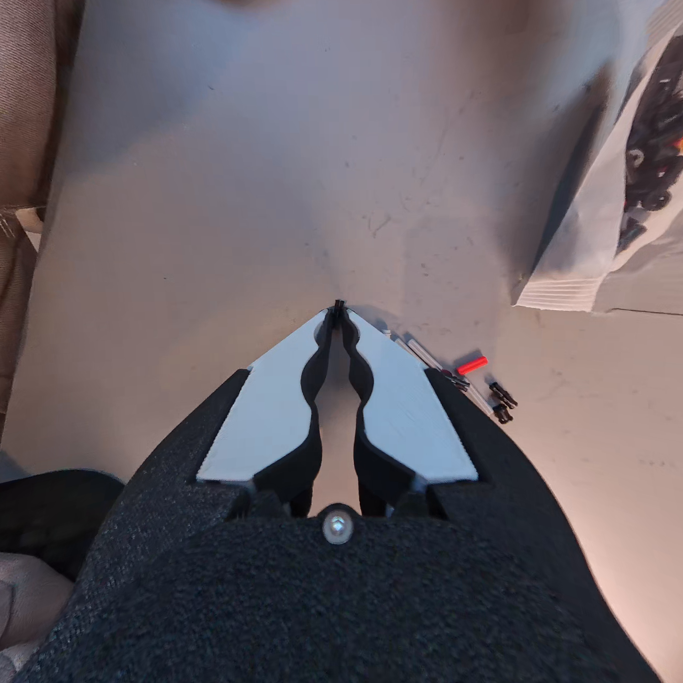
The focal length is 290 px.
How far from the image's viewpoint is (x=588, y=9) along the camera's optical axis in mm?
135

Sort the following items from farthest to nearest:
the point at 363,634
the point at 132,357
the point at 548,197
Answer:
1. the point at 132,357
2. the point at 548,197
3. the point at 363,634

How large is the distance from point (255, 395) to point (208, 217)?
0.12 meters

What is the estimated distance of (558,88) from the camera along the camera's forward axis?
140 mm

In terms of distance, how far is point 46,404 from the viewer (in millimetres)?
177

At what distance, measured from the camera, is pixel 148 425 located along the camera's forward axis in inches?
6.81

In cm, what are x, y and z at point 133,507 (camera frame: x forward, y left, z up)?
(5.8, 4.2, -3.4)

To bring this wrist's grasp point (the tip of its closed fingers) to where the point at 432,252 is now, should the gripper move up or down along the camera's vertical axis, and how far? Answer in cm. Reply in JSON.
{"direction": "up", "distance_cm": 3.3}

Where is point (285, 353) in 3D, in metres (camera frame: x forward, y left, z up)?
(0.102, 0.020, -0.004)

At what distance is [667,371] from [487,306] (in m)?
0.10

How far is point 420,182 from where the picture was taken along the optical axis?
149 millimetres

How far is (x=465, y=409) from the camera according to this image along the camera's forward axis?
8.1cm

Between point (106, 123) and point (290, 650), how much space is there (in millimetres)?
236

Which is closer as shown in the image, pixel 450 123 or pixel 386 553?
pixel 386 553

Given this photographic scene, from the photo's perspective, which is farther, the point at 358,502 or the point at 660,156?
the point at 358,502

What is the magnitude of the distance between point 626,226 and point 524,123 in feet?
0.25

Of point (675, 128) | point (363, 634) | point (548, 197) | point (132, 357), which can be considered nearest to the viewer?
point (363, 634)

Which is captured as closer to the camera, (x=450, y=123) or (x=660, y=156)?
(x=660, y=156)

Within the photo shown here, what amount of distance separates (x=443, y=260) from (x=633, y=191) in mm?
71

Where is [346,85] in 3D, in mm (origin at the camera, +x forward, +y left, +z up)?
(147, -3, 131)

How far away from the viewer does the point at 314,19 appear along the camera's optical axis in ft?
0.48

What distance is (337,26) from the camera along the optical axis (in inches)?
5.70

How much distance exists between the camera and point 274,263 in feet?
0.52

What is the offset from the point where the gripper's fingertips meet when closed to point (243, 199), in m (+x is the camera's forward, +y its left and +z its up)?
(0.004, 0.054, 0.063)

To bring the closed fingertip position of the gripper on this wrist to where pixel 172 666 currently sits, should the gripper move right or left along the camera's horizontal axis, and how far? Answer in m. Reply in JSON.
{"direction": "left", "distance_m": 0.022}

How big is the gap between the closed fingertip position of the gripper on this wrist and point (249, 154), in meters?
0.10
